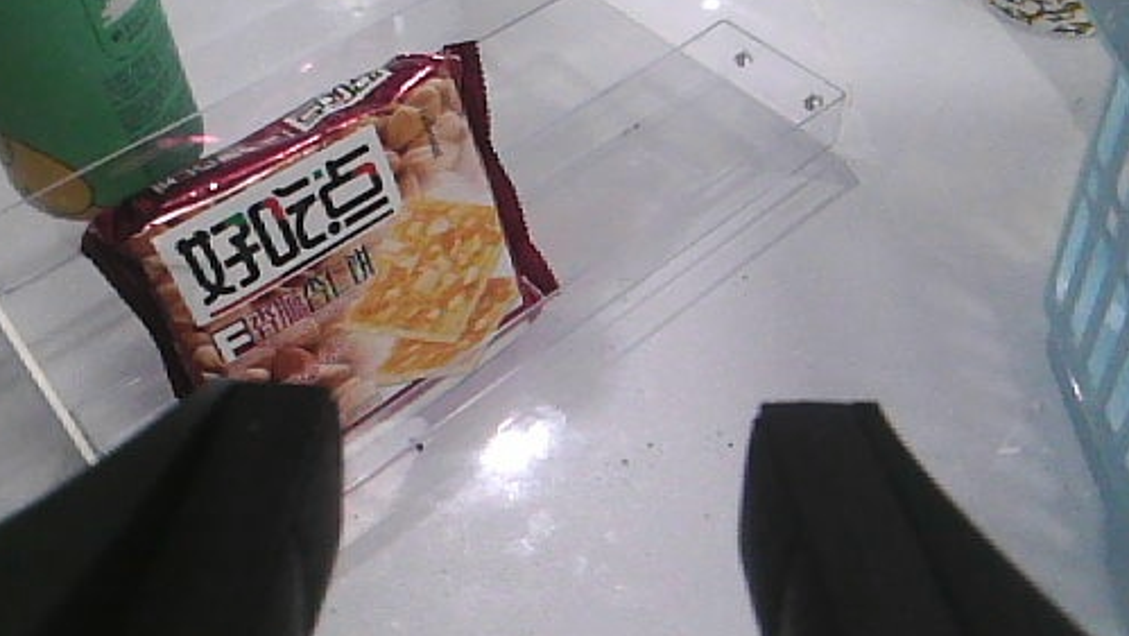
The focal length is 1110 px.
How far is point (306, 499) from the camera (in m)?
0.099
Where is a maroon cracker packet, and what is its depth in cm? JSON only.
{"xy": [351, 250], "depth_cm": 37.9}
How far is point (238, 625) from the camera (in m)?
0.079
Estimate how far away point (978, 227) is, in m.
0.495
